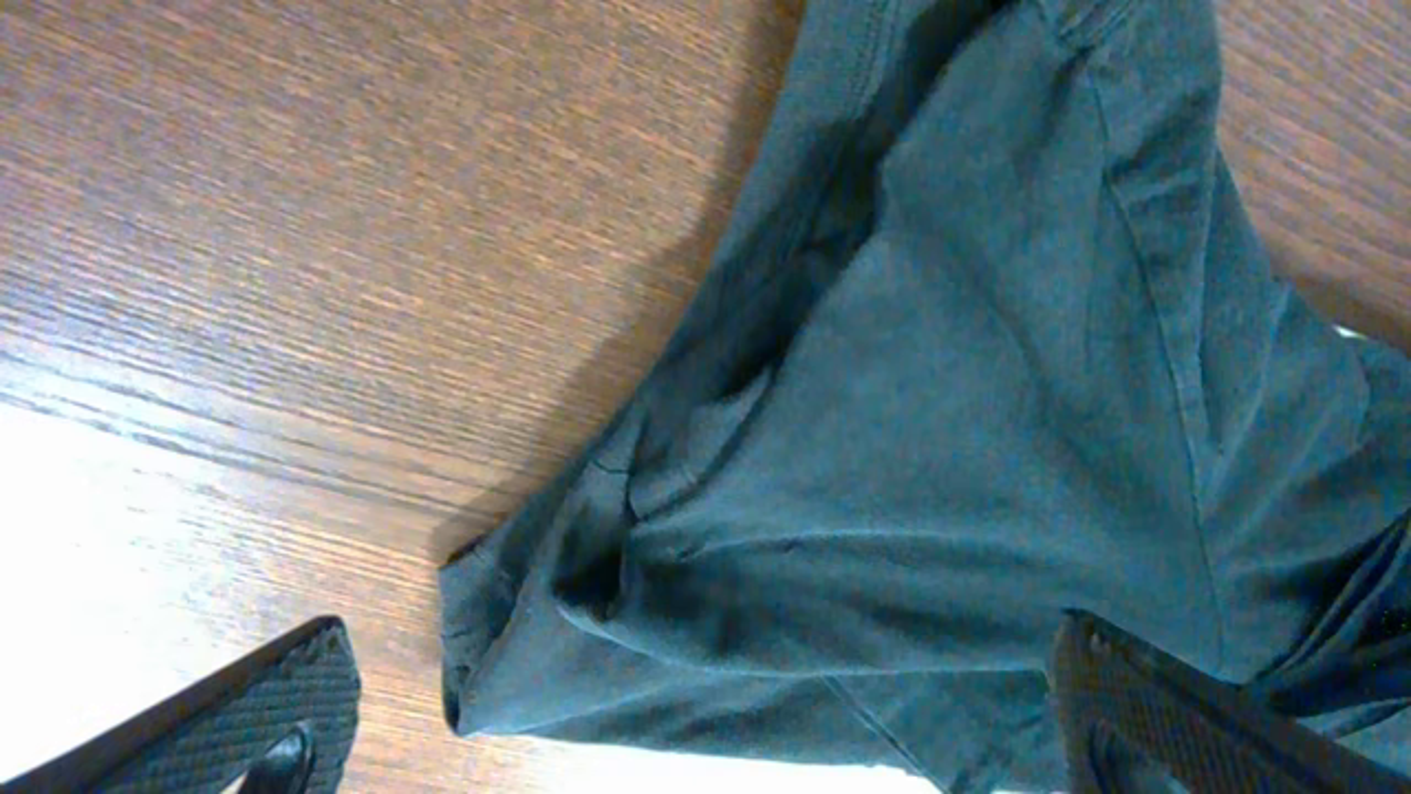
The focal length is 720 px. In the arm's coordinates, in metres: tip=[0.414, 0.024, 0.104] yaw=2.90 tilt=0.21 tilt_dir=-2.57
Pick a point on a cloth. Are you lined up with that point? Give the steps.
Cloth: at (997, 411)
Spot straight below the gripper: (649, 415)
Offset right in the image ≈ 0.094 m
Offset up in the image ≈ -0.001 m
Image right, in the arm's axes = (cos(yaw), sin(yaw)) = (cos(2.90), sin(2.90)) = (-0.971, 0.239)
Image up, in the arm's axes = (-sin(yaw), cos(yaw)) = (-0.239, -0.971)
Move = offset right × image right + offset up × image up = 0.094 × (-0.971, 0.239) + (-0.001) × (-0.239, -0.971) = (-0.091, 0.023) m
Goal = tip + move = (0.414, 0.024) + (-0.091, 0.023) = (0.323, 0.047) m
Distance to move = √((-0.091)² + 0.023²) = 0.094 m
Lined up (within 0.02 m)? 0.094 ≥ 0.02, so no
